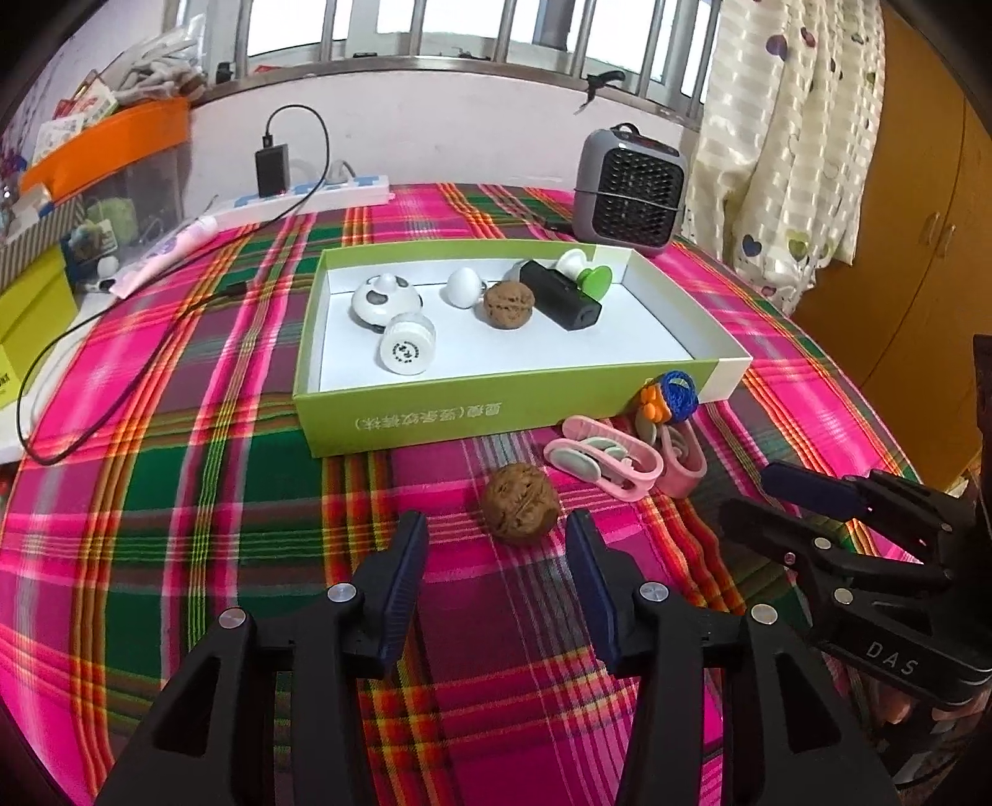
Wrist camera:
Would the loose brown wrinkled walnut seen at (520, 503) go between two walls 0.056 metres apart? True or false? true
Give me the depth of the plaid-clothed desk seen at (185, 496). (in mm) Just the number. 127
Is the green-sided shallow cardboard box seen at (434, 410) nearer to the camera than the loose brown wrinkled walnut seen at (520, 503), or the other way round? loose brown wrinkled walnut
